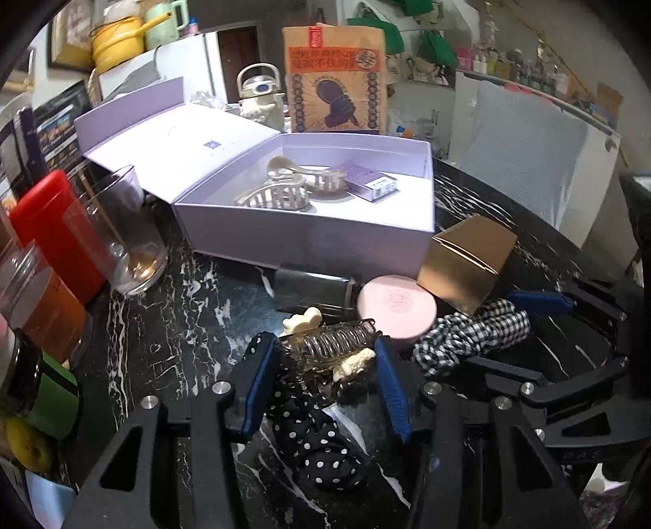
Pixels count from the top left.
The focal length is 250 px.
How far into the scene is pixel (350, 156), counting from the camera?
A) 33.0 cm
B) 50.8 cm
A)

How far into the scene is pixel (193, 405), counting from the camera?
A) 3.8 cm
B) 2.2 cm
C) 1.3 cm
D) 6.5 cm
D)

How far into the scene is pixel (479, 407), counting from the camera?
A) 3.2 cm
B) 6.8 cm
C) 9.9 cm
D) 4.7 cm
B)

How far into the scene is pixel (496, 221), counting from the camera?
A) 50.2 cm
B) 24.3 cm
B)

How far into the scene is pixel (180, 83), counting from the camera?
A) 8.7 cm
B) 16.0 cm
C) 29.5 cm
C)

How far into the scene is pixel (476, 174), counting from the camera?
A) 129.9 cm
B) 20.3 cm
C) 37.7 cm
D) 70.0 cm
D)

